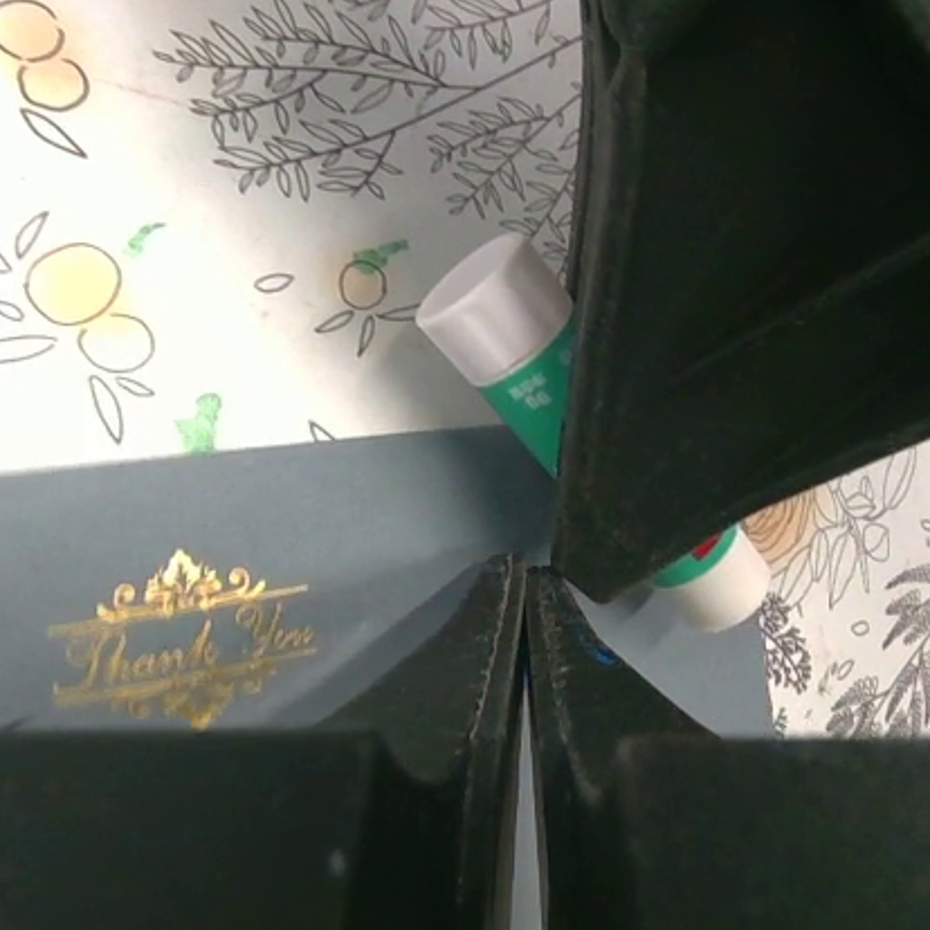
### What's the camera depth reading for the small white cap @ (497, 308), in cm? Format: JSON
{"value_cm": 11.9}

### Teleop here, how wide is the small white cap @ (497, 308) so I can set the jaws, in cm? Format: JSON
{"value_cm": 1.9}

